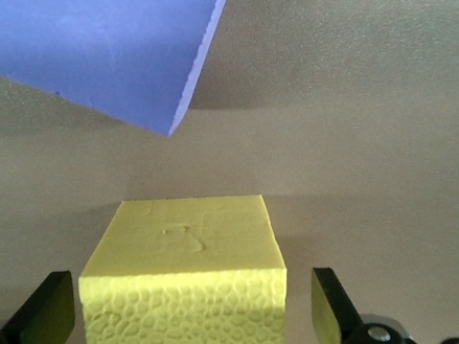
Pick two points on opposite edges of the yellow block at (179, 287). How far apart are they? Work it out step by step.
Real size ~ 5.9 cm
Opposite edges: (79, 287), (285, 287)
Size in the image = 285 - 79 = 206 px
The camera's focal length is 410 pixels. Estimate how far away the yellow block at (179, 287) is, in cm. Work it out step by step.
Distance from the camera = focal length * real size / size in the image = 410 * 5.9 / 206 = 11.7 cm
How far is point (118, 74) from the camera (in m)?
0.105
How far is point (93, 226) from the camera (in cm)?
17.6
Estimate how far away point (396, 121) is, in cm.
16.9
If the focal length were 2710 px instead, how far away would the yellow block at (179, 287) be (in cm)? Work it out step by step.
Distance from the camera = focal length * real size / size in the image = 2710 * 5.9 / 206 = 77.6 cm
